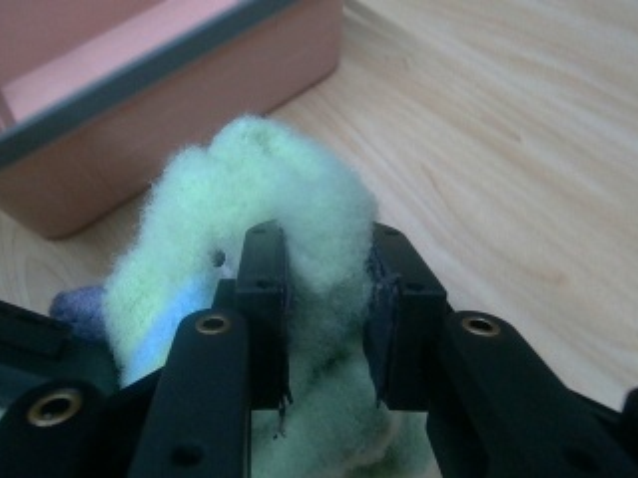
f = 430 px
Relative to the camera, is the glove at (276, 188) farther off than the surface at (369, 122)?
Nope
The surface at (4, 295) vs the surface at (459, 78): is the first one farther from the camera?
Nope
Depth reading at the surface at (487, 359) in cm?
6.5 centimetres
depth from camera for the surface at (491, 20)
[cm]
33.6 centimetres
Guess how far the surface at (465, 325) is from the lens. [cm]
7.3 centimetres
